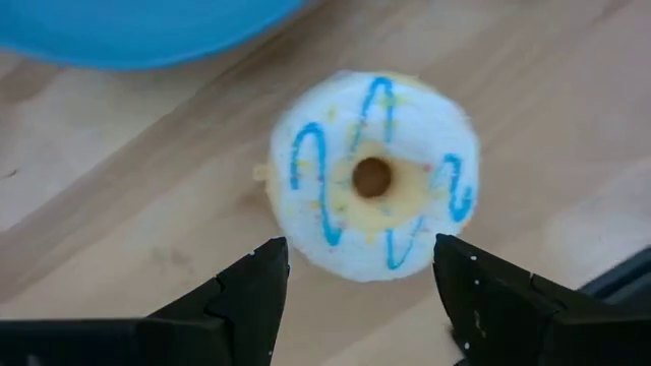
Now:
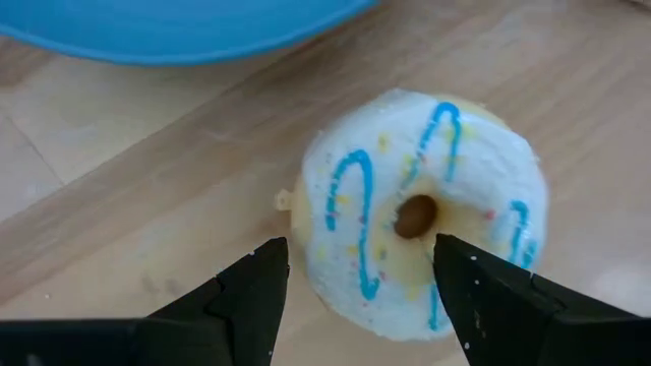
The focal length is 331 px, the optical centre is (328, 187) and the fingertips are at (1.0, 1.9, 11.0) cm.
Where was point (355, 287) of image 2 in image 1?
[320, 235]
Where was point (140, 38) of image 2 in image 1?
[130, 47]
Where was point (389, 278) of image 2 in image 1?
[349, 226]
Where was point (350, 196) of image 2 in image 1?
[308, 160]
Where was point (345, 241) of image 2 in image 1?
[308, 197]
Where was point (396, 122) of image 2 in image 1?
[340, 96]
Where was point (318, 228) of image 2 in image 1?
[285, 188]
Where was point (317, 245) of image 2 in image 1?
[286, 203]
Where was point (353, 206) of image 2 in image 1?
[311, 168]
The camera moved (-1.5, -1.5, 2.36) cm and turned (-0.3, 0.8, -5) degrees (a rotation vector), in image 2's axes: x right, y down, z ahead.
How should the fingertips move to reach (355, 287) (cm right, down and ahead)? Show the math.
Same point in image 1: (320, 235)
Lens distortion: small
With the camera's turn undone = (320, 235) rotated by (0.3, -0.8, 5) degrees = (311, 232)
Disparity in y = 232 - 287 = -55 px
Pixels from centre = 232 - 187 = 45 px
Depth = (focal length · move down - pixels from centre · move ahead) / disparity = (331 · (-1.5) - 45 · 2.36) / (-55) = (-496.5 - 106.2) / (-55) = -602.7 / (-55) = 11.0 cm
Right of the camera = (x - centre x) · depth / focal length = (355 - 328) · 11.0 / 331 = 0.9 cm
Down from the camera = (y - centre y) · depth / focal length = (287 - 187) · 11.0 / 331 = 3.3 cm
Offset = (right, down, depth) - fingertips = (0.9, 3.3, 11.0) - (1.0, 1.9, 11.0) = (-0.1, 1.4, 0.0) cm
Between the fingers? maybe
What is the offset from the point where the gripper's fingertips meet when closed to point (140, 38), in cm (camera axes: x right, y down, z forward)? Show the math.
Same point in image 1: (130, 47)
Lens distortion: small, but the parallax is too slight for a reliable depth
Depth by eye ≈ 9.8 cm
Right of the camera = (x - centre x) · depth / focal length = (140 - 328) · 9.8 / 331 = -5.6 cm
Down from the camera = (y - centre y) · depth / focal length = (38 - 187) · 9.8 / 331 = -4.4 cm
Offset = (right, down, depth) - fingertips = (-5.6, -4.4, 9.8) - (1.0, 1.9, 11.0) = (-6.6, -6.3, -1.2) cm
Between the fingers? no
